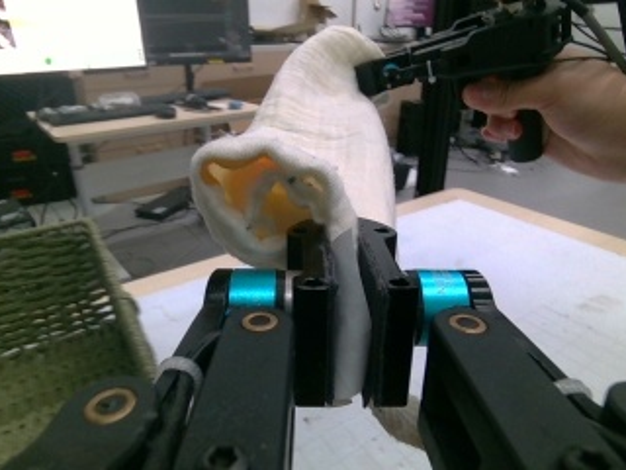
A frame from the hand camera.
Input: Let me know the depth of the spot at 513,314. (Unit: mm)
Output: 451 mm
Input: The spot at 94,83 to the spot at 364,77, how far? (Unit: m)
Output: 2.390 m
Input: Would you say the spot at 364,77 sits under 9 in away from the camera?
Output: Nope
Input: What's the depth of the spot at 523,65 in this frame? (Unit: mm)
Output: 271 mm
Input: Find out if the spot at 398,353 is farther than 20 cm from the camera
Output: Nope
